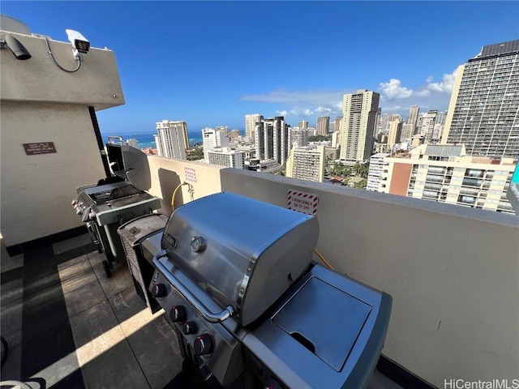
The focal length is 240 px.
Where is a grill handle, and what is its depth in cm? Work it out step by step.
Position in the image: (190, 294)
Edge pixels: (153, 260), (222, 321)
Size in the image = √((222 - 153)² + (321 - 260)²) = 92 px
Actual size ≈ 39.4 cm
Distance from the camera = focal length × actual size / size in the image = 240 × 39.4 / 92 = 102.8 cm
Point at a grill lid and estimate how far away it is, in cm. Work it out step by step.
Position in the image: (241, 249)
Edge pixels: (163, 236), (309, 263)
Size in the image = √((309 - 163)² + (263 - 236)²) = 148 px
Actual size ≈ 67.6 cm
Distance from the camera = focal length × actual size / size in the image = 240 × 67.6 / 148 = 109.6 cm
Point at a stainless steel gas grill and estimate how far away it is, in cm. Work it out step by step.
Position in the image: (116, 200)
Edge pixels: (106, 273), (130, 147)
Size in the image = √((130 - 106)² + (273 - 147)²) = 128 px
Actual size ≈ 122.2 cm
Distance from the camera = focal length × actual size / size in the image = 240 × 122.2 / 128 = 229.1 cm
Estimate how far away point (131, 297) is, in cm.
208.8
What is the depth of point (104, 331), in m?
1.804
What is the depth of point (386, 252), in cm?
137.5
